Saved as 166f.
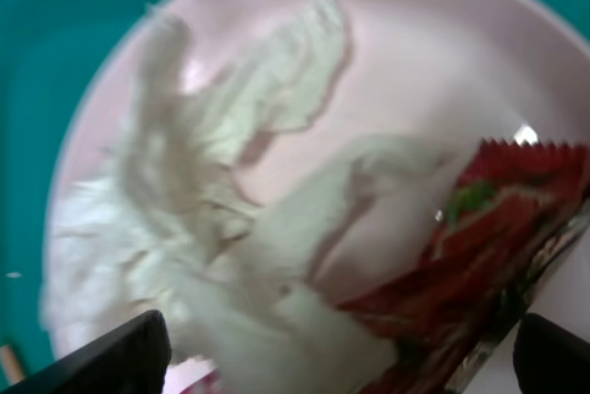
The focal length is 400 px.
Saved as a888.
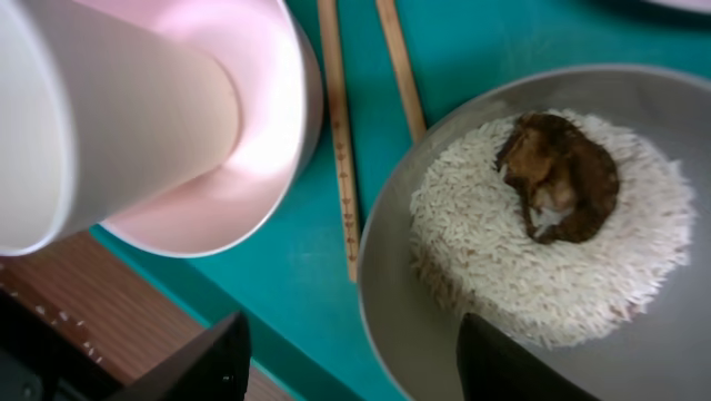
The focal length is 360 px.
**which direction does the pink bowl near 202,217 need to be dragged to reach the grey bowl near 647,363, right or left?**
right

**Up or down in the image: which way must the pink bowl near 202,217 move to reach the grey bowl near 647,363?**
down

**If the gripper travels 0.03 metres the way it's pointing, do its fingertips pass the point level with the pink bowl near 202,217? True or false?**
False.

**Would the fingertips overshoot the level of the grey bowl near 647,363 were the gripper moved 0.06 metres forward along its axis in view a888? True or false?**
True.

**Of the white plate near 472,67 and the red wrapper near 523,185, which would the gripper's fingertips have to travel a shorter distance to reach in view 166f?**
red wrapper

